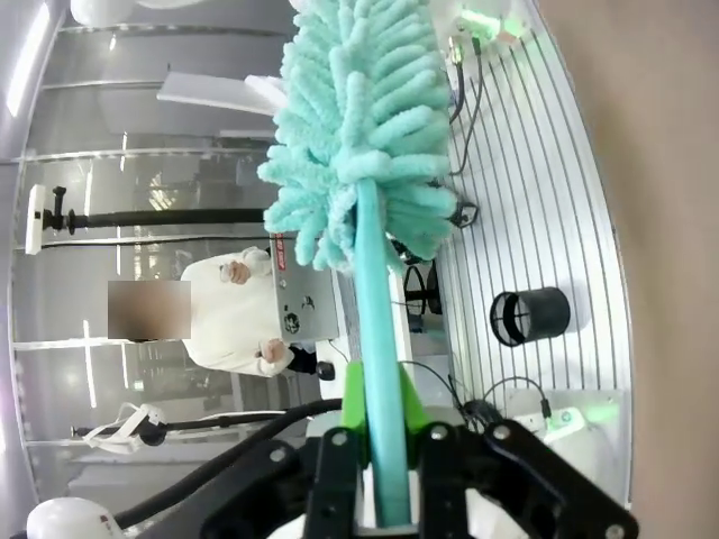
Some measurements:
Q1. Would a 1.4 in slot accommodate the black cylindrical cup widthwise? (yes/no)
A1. no

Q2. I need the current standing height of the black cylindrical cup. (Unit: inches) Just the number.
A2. 3.8

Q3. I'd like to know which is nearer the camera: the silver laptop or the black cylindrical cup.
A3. black cylindrical cup

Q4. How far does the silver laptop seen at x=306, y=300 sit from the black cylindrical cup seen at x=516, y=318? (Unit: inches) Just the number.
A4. 23.9

